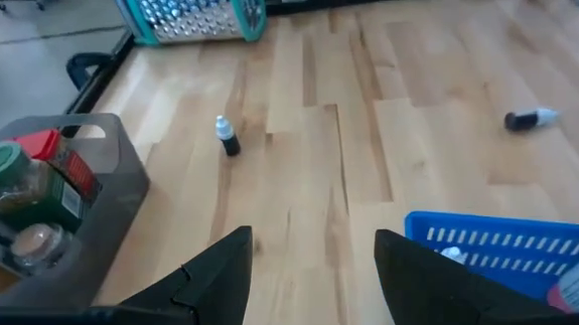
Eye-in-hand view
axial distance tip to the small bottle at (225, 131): 256 mm
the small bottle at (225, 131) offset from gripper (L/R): 76 mm left
